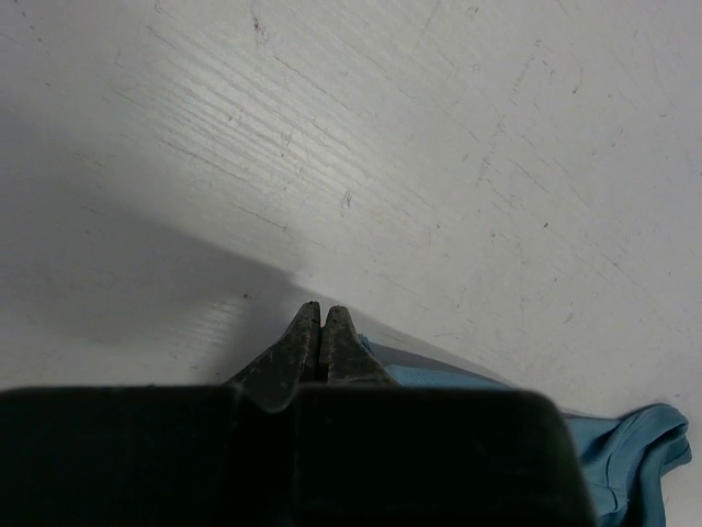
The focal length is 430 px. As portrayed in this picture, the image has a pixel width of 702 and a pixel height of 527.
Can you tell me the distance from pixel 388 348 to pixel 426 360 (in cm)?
2.5

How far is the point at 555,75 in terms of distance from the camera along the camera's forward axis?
0.185 metres

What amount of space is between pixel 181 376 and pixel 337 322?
0.240 ft

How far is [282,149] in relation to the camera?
0.147 m

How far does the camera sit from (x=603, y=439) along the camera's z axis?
0.320m

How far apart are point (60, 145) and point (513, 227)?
0.184 metres

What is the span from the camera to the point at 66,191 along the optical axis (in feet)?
0.408

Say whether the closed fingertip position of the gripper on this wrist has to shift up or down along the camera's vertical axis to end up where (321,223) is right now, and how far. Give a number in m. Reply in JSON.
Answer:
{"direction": "up", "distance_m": 0.033}

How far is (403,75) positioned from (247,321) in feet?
0.353

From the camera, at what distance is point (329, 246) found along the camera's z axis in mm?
167

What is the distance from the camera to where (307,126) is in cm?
14.8

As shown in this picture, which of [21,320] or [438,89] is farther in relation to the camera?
[438,89]

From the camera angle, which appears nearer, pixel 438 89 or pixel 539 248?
pixel 438 89

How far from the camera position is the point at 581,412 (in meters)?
0.297

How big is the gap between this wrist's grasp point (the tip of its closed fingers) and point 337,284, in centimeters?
2.8

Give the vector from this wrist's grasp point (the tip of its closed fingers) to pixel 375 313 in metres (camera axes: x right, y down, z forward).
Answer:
(0.020, 0.003, 0.039)

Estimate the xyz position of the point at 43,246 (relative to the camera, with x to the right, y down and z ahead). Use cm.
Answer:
(-8.9, -0.6, 12.7)

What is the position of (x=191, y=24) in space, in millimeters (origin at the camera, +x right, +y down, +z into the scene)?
(-44, -70, 123)

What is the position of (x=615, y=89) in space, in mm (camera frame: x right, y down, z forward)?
(131, -85, 204)

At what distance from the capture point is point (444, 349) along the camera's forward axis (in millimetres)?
215

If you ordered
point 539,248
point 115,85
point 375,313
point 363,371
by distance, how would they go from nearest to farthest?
point 363,371
point 115,85
point 375,313
point 539,248

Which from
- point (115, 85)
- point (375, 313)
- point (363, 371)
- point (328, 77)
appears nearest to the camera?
point (363, 371)

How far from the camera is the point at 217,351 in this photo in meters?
0.163

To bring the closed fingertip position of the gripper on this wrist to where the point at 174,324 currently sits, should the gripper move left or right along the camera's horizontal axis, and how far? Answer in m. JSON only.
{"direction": "left", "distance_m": 0.054}

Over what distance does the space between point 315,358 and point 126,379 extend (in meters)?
0.089

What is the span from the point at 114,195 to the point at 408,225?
0.357ft
